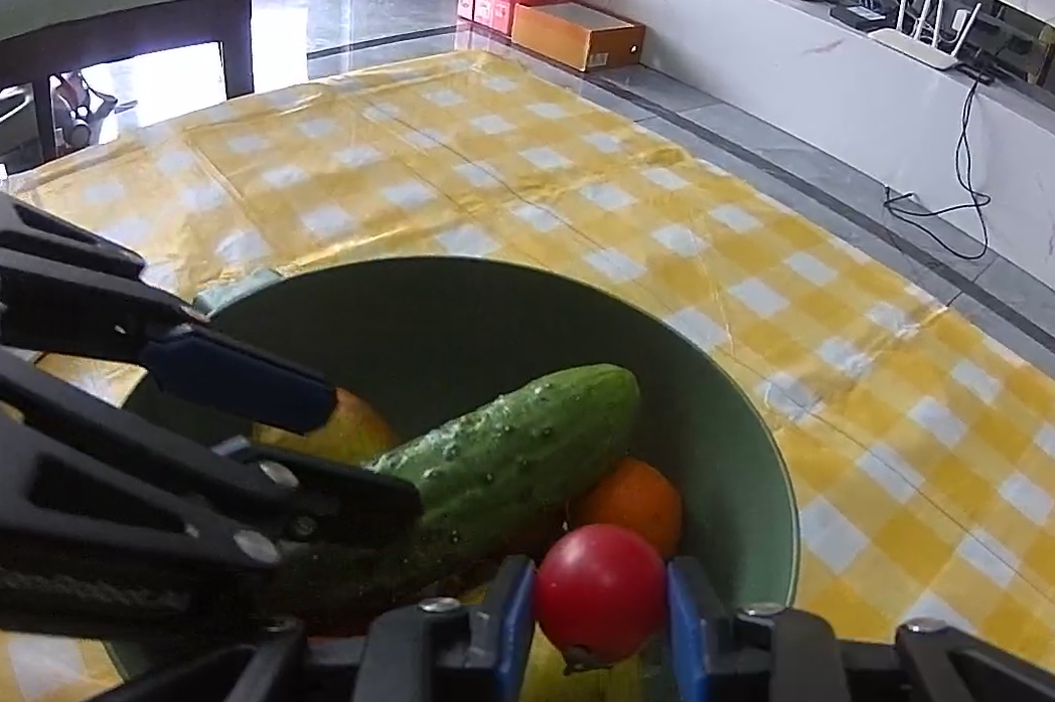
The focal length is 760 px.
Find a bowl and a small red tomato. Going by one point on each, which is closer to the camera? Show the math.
Bowl: at (426, 338), depth ≈ 26.9 cm
Small red tomato: at (600, 582), depth ≈ 13.5 cm
Comparison: 13.5 < 26.9
Closer to the camera: small red tomato
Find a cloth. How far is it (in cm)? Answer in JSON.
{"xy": [968, 492], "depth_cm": 33.1}
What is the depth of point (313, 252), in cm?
38.6
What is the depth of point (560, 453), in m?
0.21
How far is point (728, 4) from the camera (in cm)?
163.8
